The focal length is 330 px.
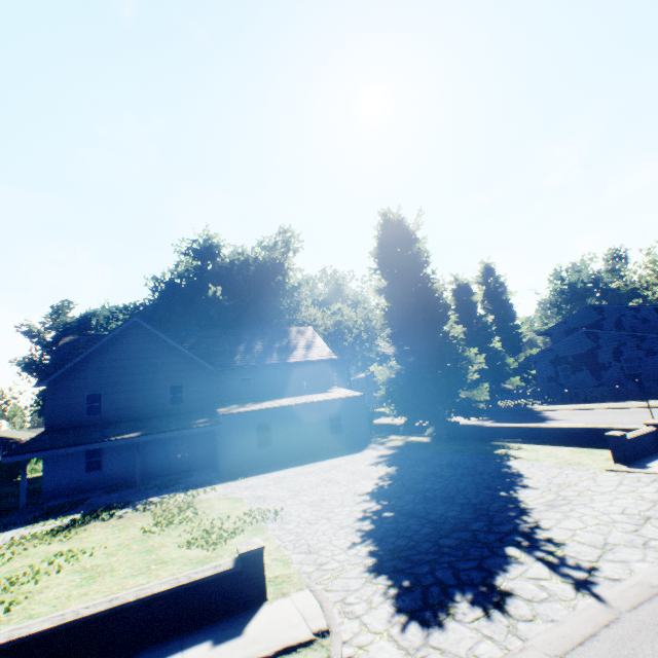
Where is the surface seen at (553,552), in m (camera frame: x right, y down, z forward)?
(4.11, 4.09, 6.02)

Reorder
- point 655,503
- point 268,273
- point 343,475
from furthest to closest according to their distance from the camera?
point 268,273 → point 343,475 → point 655,503

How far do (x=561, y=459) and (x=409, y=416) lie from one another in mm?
7766

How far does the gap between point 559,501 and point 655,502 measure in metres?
1.85

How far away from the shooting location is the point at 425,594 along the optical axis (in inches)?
211

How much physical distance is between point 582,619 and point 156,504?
15.1 metres

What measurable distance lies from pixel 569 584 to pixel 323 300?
6270 cm

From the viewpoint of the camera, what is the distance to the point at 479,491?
10.1 m

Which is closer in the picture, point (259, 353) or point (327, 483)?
point (327, 483)

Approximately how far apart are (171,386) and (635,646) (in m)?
25.3

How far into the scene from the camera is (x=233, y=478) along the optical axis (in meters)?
17.5

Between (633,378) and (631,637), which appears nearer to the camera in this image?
(631,637)

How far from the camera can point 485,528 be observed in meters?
7.48

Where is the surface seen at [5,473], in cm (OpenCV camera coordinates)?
(-3085, 1378, 3139)

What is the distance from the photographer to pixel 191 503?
44.3 ft

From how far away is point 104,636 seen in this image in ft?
16.1

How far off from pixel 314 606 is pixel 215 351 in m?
24.2

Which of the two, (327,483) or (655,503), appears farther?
(327,483)

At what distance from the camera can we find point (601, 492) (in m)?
8.52

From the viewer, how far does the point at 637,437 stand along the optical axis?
439 inches

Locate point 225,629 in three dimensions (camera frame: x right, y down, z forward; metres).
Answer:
(-1.61, 4.70, 5.14)

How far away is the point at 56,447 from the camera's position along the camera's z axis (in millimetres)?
16719

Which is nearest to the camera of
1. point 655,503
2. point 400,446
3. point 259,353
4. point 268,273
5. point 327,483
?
point 655,503
